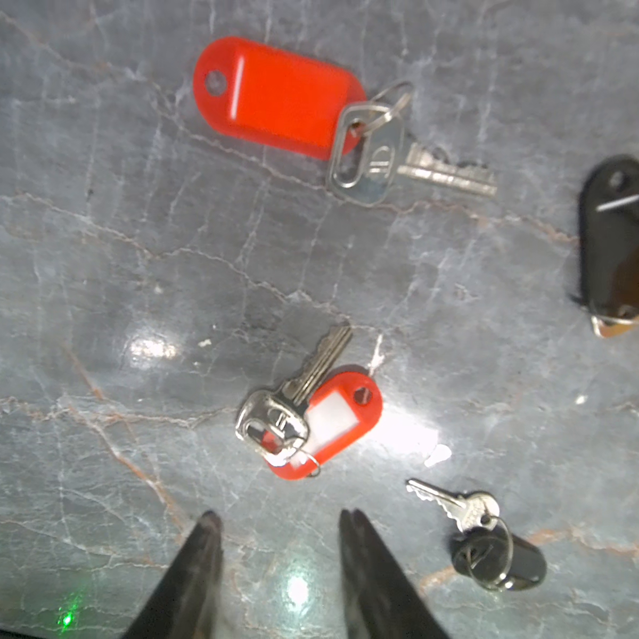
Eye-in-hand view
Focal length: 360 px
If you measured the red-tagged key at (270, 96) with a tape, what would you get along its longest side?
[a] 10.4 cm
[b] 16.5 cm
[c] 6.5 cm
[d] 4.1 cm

d

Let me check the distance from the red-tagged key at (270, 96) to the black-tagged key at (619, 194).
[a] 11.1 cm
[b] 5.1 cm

a

